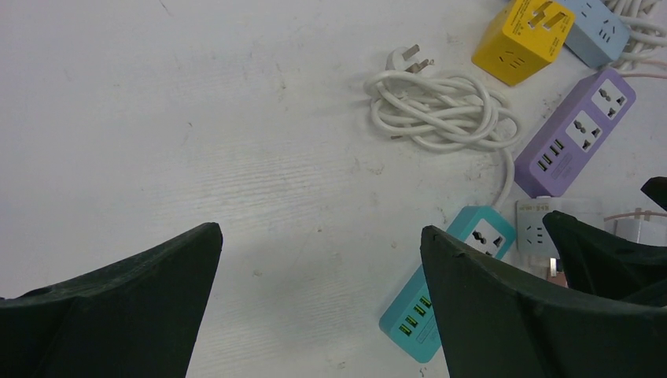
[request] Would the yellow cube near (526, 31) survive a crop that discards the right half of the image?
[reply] no
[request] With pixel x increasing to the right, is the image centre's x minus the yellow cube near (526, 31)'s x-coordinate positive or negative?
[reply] negative
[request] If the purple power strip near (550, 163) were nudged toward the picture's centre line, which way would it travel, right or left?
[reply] left
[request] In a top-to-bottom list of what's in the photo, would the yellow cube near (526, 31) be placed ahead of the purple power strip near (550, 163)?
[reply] yes
